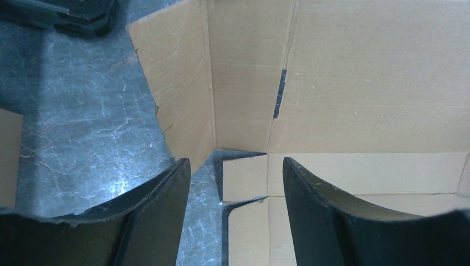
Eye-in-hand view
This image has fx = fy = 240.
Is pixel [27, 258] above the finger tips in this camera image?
no
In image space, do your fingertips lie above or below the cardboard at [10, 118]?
below
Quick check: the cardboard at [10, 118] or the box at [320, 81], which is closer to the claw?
the box
